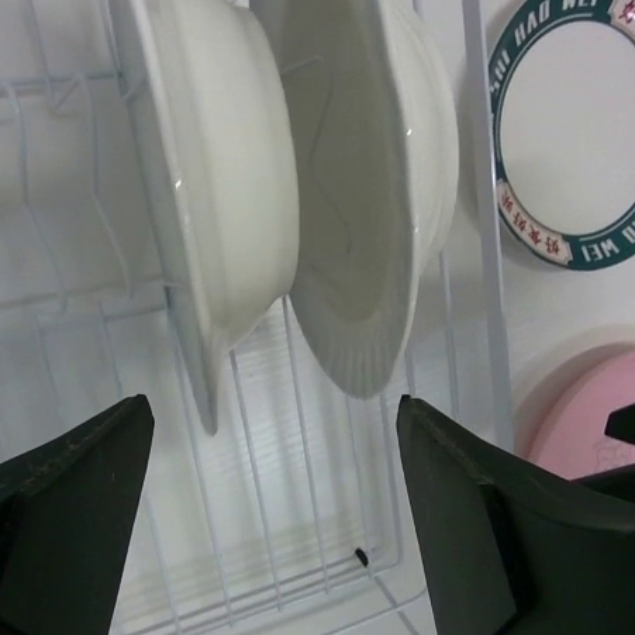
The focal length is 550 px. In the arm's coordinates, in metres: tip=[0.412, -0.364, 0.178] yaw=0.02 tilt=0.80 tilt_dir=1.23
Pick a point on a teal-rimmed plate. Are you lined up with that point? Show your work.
Teal-rimmed plate: pixel (594, 134)
Where the gripper would land, going straight down: (184, 336)
Offset right in the picture: about 0.268 m
Offset up in the picture: about 0.121 m
Picture right, in the arm's axes = (cos(yaw), sin(yaw)) = (cos(0.02), sin(0.02)) = (1.000, 0.020)
Picture up, in the arm's axes = (-sin(yaw), cos(yaw)) = (-0.020, 1.000)
Move = offset right * picture right + offset up * picture up = 0.268 * (1.000, 0.020) + 0.121 * (-0.020, 1.000) = (0.266, 0.126) m
Target = tip + move = (0.412, -0.364) + (0.266, 0.126) = (0.678, -0.238) m
Distance to move = sqrt(0.266^2 + 0.126^2) = 0.294 m
Lined up (within 0.02 m)? 0.294 >= 0.02, so no
